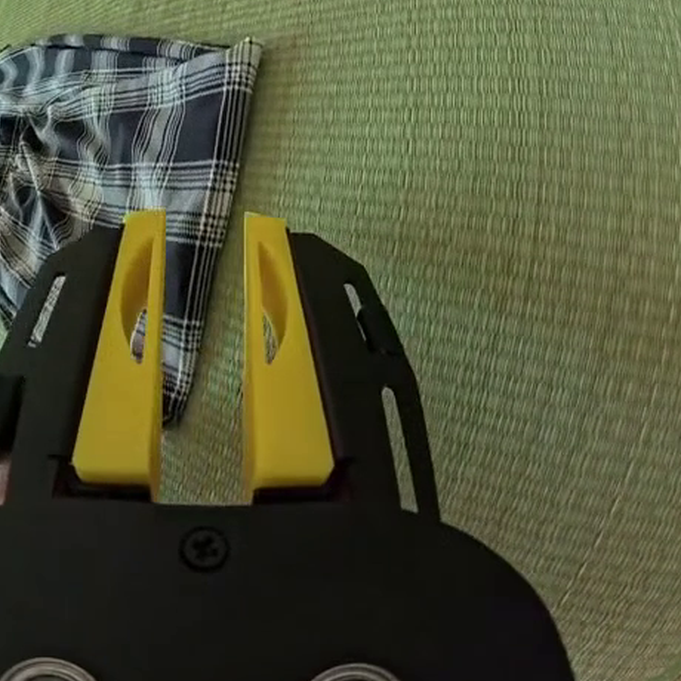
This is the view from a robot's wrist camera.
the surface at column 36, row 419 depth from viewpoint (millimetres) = 58
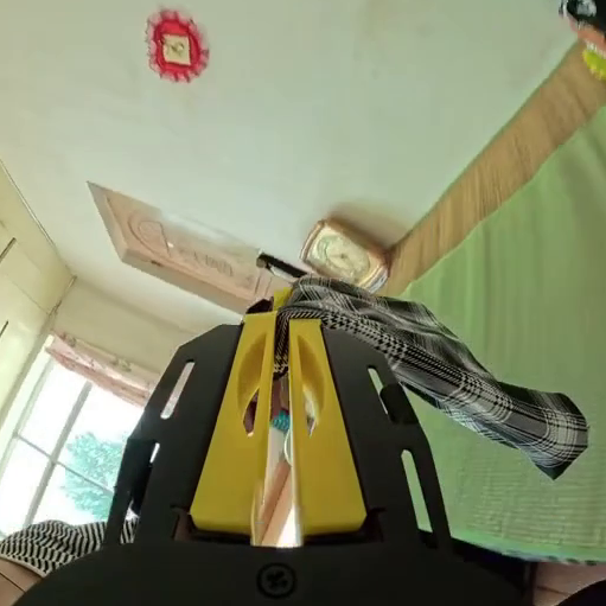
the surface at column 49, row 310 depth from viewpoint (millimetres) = 2866
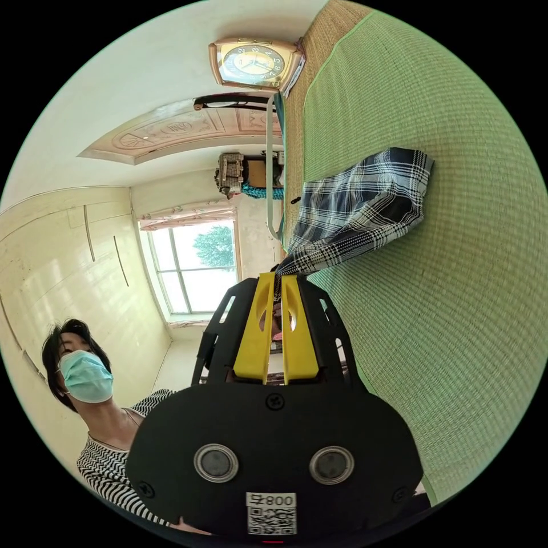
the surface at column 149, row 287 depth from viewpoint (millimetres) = 2827
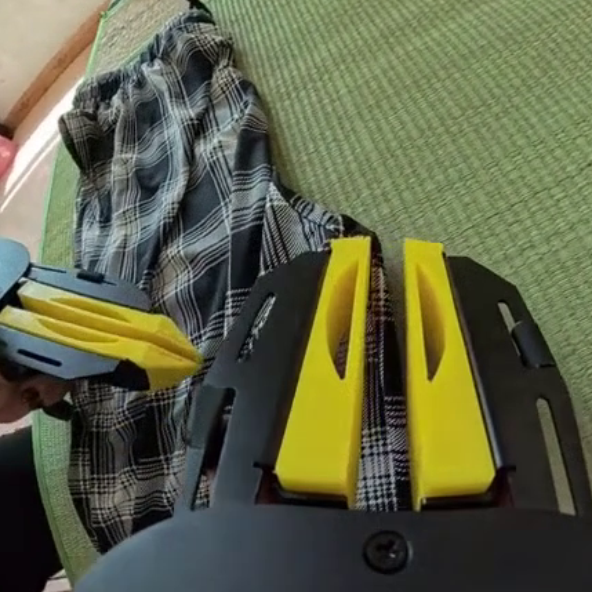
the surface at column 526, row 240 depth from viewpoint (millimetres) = 160
